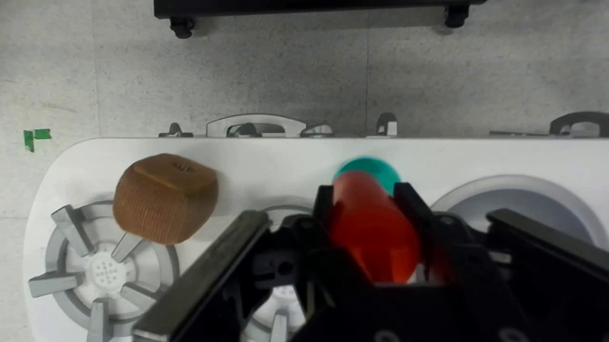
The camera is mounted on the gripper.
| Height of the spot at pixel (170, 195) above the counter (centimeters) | 7.1 |
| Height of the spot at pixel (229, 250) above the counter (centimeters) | 20.5 |
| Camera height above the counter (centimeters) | 30.7 |
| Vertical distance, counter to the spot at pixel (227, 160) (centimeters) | 0.0 |
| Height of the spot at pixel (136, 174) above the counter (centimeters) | 6.5 |
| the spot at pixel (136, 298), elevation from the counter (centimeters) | 2.3 |
